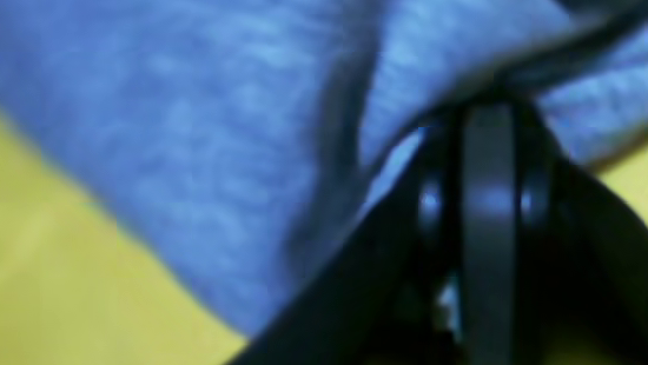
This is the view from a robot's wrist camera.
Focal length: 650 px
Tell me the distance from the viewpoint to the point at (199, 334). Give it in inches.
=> 6.7 inches
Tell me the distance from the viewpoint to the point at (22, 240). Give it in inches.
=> 7.8 inches
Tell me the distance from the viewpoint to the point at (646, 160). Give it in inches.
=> 4.7 inches
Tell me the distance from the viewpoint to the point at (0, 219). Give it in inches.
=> 7.9 inches
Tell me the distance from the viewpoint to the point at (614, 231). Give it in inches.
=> 3.0 inches
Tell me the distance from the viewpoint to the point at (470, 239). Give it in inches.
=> 3.5 inches
